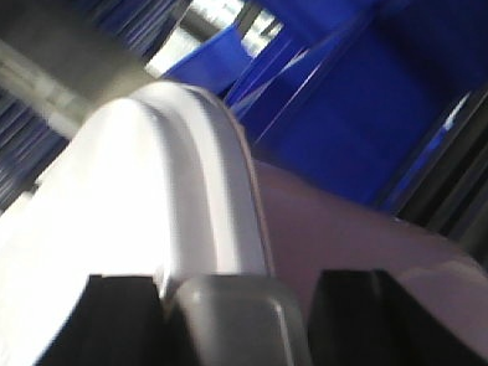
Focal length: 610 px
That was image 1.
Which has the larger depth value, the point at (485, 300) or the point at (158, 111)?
the point at (485, 300)
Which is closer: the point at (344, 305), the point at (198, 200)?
the point at (344, 305)
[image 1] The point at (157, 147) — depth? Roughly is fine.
approx. 16 centimeters
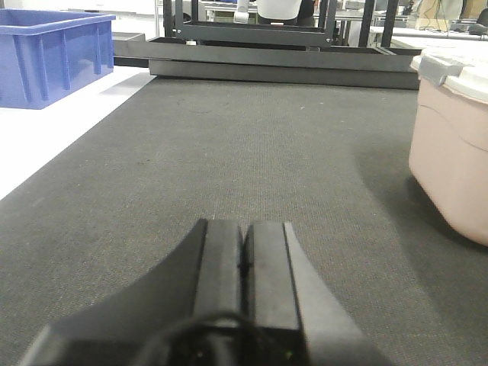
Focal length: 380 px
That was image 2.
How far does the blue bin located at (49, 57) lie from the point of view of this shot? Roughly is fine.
approx. 76 centimeters
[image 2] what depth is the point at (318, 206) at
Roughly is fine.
approx. 42 centimeters
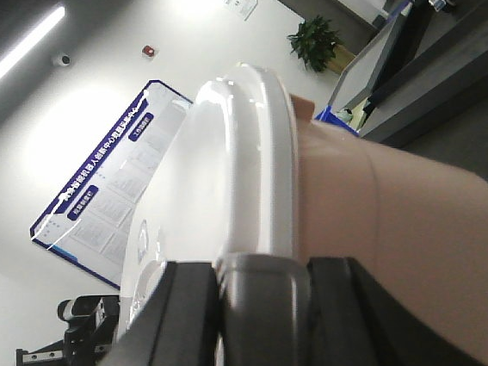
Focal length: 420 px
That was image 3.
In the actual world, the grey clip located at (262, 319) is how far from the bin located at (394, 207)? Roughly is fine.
approx. 9 centimeters
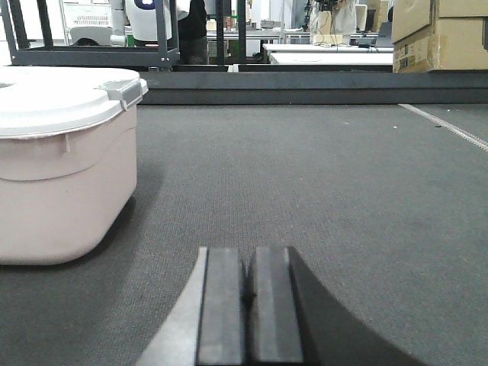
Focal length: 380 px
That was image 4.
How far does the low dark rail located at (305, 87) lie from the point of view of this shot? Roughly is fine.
approx. 97 centimeters
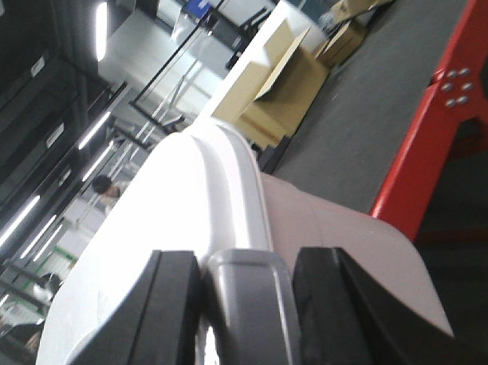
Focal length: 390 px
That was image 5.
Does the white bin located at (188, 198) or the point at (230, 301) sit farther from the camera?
the white bin located at (188, 198)
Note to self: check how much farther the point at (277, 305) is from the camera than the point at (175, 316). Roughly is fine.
approx. 2 centimeters
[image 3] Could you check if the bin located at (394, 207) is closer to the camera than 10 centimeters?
no
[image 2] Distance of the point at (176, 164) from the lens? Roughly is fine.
approx. 51 centimeters
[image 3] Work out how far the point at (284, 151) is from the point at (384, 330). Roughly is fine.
approx. 8 centimeters
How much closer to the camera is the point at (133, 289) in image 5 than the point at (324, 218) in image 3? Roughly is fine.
6 centimeters
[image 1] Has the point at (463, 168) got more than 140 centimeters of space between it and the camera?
no
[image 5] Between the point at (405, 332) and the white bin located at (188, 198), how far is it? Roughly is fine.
approx. 11 centimeters
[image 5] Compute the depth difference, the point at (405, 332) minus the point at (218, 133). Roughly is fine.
approx. -12 centimeters
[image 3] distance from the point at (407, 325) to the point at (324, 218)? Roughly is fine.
approx. 7 centimeters
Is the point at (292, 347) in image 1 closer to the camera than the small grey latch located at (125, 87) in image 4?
yes
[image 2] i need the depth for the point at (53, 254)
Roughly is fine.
approx. 33 centimeters
